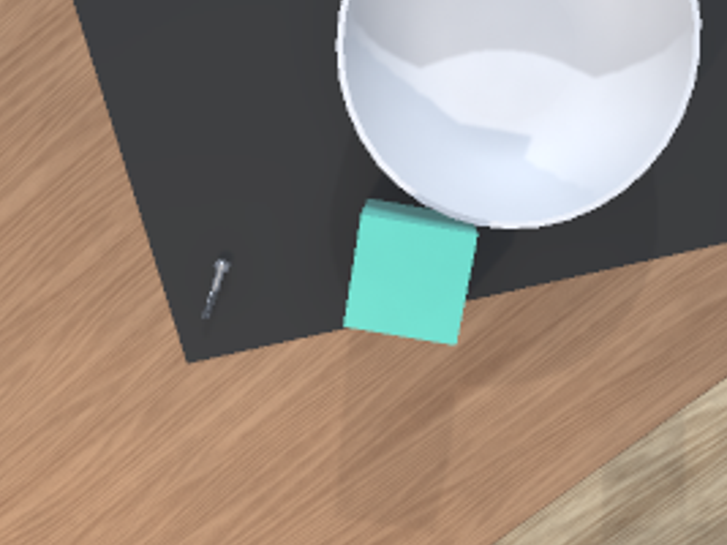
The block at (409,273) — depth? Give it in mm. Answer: 384
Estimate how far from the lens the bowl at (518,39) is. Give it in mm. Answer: 406
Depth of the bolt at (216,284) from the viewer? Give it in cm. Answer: 44.2
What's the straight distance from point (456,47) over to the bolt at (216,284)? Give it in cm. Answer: 17.4
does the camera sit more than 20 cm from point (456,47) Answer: Yes
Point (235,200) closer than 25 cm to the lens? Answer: No
